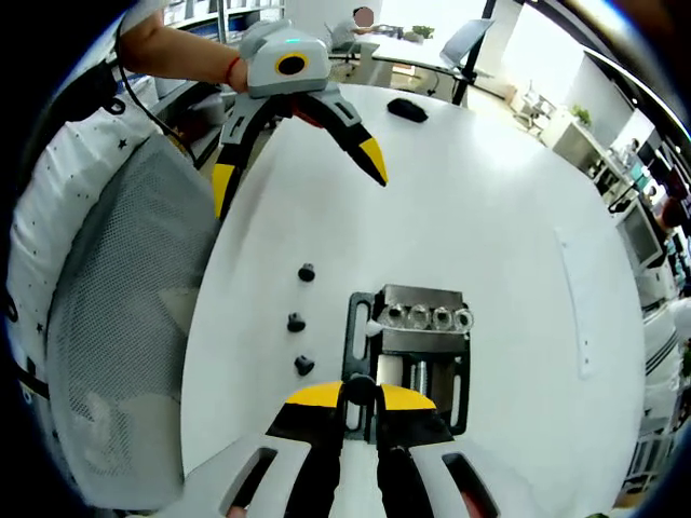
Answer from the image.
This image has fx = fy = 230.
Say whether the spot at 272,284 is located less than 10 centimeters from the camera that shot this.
No.
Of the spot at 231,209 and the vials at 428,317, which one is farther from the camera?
The spot at 231,209.
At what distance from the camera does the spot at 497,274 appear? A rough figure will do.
27 centimeters.
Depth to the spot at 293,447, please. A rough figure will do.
5 centimeters.
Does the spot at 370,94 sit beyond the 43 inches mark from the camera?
No.
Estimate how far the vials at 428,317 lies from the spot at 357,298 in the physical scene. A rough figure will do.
8 centimeters.
